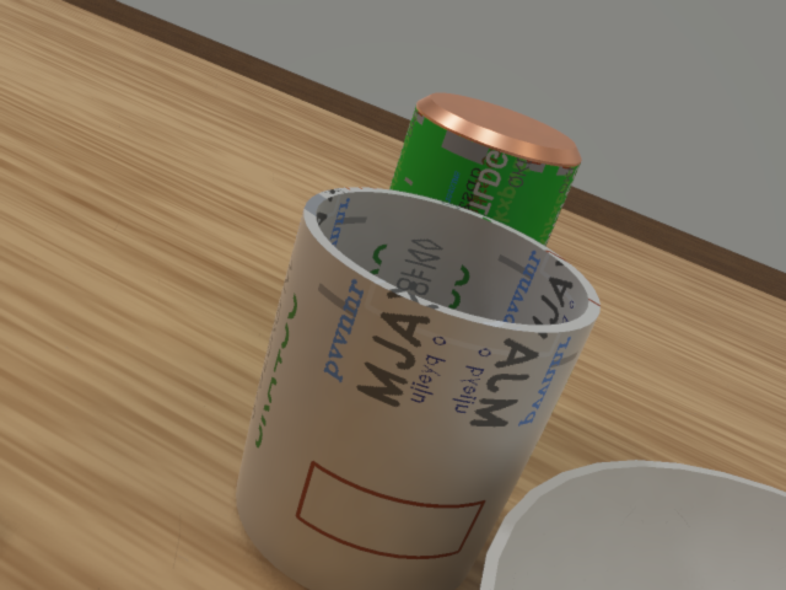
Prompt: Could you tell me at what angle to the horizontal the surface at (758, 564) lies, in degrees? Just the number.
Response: 57

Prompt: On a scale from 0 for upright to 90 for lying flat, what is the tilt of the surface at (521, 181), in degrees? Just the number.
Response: 0

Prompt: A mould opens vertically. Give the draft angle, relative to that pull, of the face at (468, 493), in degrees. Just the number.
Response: 1

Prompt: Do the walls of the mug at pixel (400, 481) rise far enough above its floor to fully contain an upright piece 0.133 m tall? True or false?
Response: False

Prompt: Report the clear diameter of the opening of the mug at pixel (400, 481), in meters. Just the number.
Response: 0.081

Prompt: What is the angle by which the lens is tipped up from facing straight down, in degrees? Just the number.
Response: 66

